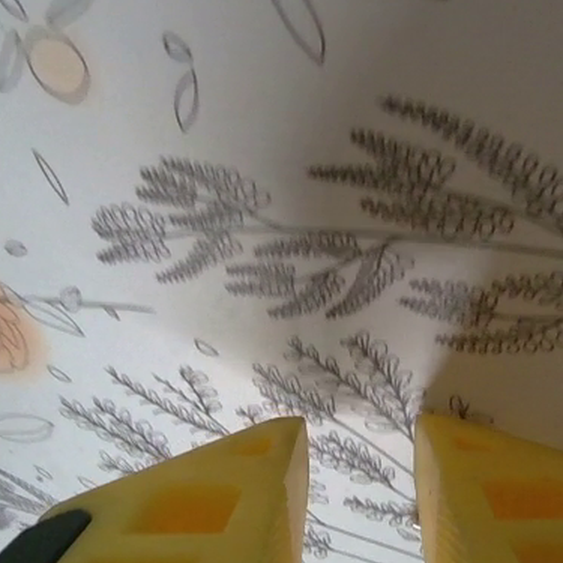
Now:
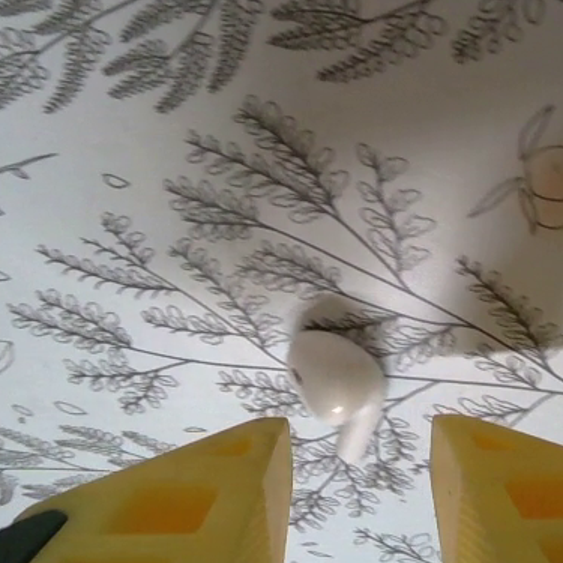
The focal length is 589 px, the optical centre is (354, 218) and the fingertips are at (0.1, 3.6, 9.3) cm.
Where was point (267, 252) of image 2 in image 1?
[333, 440]
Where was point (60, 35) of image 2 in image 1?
[194, 231]
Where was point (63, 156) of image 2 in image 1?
[160, 315]
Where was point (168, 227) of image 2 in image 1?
[244, 394]
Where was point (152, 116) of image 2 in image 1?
[261, 315]
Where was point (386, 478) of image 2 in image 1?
out of view
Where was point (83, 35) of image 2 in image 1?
[217, 238]
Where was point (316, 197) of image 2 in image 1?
[396, 418]
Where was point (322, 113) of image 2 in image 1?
[427, 364]
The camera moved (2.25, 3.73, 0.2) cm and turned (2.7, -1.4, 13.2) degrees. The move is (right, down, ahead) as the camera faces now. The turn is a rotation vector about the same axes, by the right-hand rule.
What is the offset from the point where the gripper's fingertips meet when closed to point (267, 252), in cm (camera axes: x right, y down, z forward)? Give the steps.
In image 1: (333, 440)
Lens distortion: small
Corrected for the turn = (333, 440) rotated by (-2.7, 1.4, -13.2) degrees = (402, 469)
Parallax in y = 469 - 252 = 217 px
Pixels from centre = 469 - 218 = 251 px
Depth = (focal length × move down - pixels from centre × move ahead) / parallax = (589 × 3.73 - 251 × 0.2) / 217 = (2196.97 - 50.2) / 217 = 2146.77 / 217 = 9.9 cm
Right of the camera = (x - centre x) × depth / focal length = (267 - 354) × 9.9 / 589 = -1.5 cm
Down from the camera = (y - centre y) × depth / focal length = (252 - 218) × 9.9 / 589 = 0.6 cm
From the fingertips = (right, down, depth) - fingertips = (-1.5, 0.6, 9.9) - (0.1, 3.6, 9.3) = (-1.6, -3.0, 0.6) cm
Between the fingers? no
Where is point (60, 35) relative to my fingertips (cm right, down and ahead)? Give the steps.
In image 1: (194, 231)
Lens distortion: small
Corrected for the turn = (194, 231) rotated by (-2.7, 1.4, -13.2) degrees = (219, 293)
Parallax in y = 293 - 35 = 258 px
Pixels from centre = 293 - 218 = 75 px
Depth = (focal length × move down - pixels from centre × move ahead) / parallax = (589 × 3.73 - 75 × 0.2) / 258 = (2196.97 - 15) / 258 = 2181.97 / 258 = 8.5 cm
Right of the camera = (x - centre x) × depth / focal length = (60 - 354) × 8.5 / 589 = -4.2 cm
Down from the camera = (y - centre y) × depth / focal length = (35 - 218) × 8.5 / 589 = -2.6 cm
From the fingertips = (right, down, depth) - fingertips = (-4.2, -2.6, 8.5) - (0.1, 3.6, 9.3) = (-4.3, -6.2, -0.8) cm
Between the fingers? no
